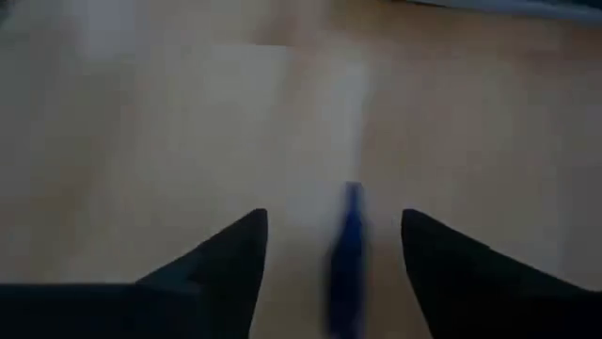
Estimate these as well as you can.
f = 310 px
Question: Quick one: depth of the point at x=142, y=79?
Answer: ~17.4cm

Question: What is the true 3D distance from the point at x=245, y=132 to the point at x=106, y=260?
Answer: ~9.1cm

Question: the depth at the point at x=245, y=132?
Answer: ~15.6cm

Question: Tell me the distance from the camera to the point at x=546, y=201.
Answer: ~12.8cm

Question: How much distance separates the camera from the point at x=106, y=260?
Answer: ~14.7cm

